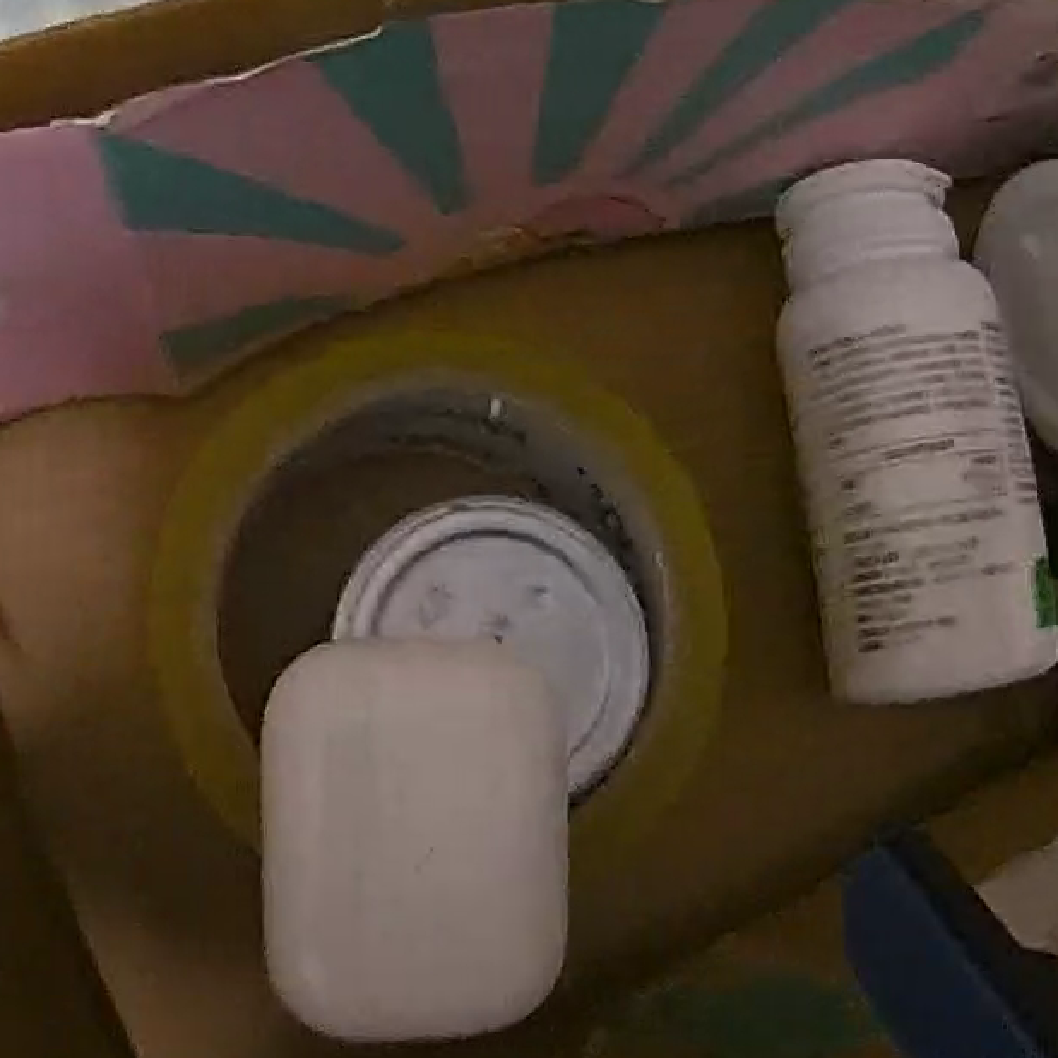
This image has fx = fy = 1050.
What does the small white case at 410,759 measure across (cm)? About 4.2 cm.
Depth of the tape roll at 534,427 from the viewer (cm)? About 16.2 cm.
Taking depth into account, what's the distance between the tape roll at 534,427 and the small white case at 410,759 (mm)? About 56 mm.
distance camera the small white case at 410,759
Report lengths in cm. About 13.9 cm.
